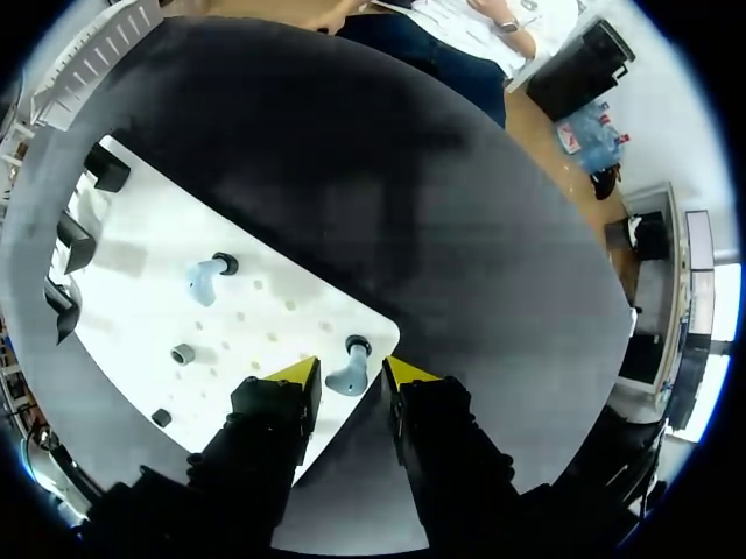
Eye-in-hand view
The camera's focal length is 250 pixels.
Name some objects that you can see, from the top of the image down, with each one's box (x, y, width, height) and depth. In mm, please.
1. light blue plastic part: [188, 259, 39, 47]; 86 mm
2. black ring: [345, 334, 27, 22]; 123 mm
3. gray nut: [170, 344, 25, 22]; 103 mm
4. light blue plastic part: [325, 345, 43, 51]; 91 mm

